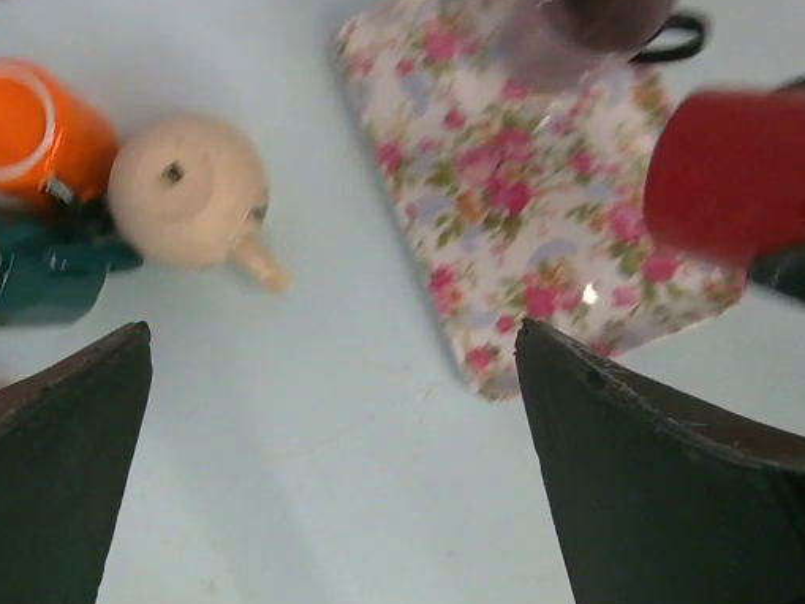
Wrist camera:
Operator: Does a push to the left in the image carry the orange cup away from or toward the cream teapot?
Robot: Away from.
Operator: Suppose the picture is mirrored top-to-bottom. Is the orange cup then to the left or right of the cream teapot?
Robot: Left.
